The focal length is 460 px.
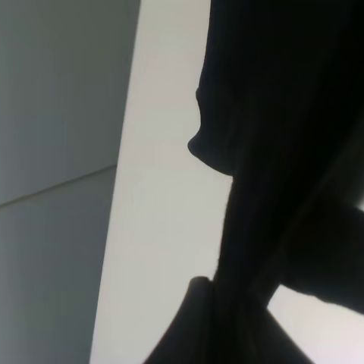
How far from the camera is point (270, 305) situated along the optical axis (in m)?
0.370

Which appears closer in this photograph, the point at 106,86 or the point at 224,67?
the point at 224,67

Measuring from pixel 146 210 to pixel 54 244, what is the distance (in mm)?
248

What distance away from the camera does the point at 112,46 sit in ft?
1.902

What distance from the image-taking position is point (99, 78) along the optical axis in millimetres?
583

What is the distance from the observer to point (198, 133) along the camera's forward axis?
1.208 ft

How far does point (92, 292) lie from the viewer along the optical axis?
741mm

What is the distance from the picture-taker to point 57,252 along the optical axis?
2.105ft

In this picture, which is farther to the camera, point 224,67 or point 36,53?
point 36,53

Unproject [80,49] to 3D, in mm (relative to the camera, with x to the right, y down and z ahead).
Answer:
(-116, -153, 540)

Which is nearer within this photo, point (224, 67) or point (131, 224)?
point (224, 67)

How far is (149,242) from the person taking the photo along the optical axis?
0.445m

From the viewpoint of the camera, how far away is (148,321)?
1.583ft

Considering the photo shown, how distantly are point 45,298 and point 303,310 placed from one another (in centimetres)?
42.2

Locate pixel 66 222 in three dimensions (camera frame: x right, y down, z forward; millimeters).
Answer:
(-157, 55, 633)

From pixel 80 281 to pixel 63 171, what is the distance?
0.203 metres

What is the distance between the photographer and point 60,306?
26.95 inches

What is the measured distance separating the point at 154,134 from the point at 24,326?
39.7 centimetres

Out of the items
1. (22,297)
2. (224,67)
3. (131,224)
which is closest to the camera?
(224,67)

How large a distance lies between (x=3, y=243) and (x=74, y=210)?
0.106 m

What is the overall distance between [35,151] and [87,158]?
87 mm

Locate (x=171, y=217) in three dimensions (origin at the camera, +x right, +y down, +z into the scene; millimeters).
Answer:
(-9, 32, 419)

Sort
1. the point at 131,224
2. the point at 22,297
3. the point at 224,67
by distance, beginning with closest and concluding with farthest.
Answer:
the point at 224,67
the point at 131,224
the point at 22,297
